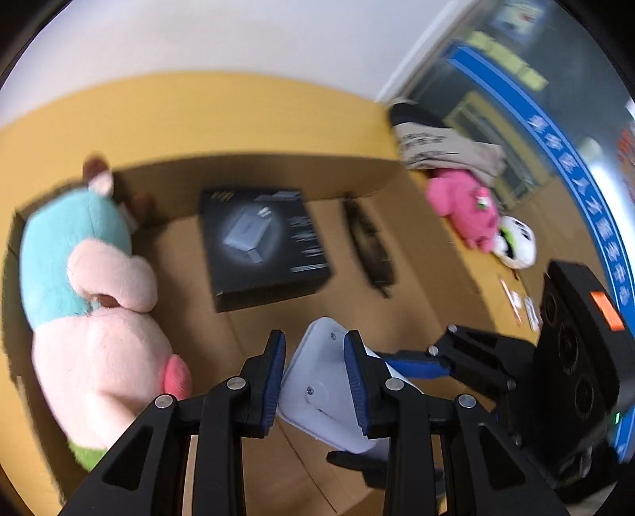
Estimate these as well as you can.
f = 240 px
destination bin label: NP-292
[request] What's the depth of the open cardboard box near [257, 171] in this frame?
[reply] Its depth is about 20.1 centimeters.
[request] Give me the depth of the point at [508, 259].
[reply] It's about 49.6 centimeters away.
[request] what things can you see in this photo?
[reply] there's a cardboard box with a plush toy, a black box, a dark narrow item and a white rounded object, plus more soft toys and some grey and black fabric on a yellow table.
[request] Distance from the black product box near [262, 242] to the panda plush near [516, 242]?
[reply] Roughly 66.3 centimeters in a straight line.
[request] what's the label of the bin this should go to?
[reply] it should go to the bin labelled NP-292.
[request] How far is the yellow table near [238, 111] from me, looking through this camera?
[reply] It's roughly 34.2 centimeters from the lens.
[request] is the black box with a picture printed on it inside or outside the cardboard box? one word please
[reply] inside
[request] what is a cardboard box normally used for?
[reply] it's normally used for storing, packing or shipping things.
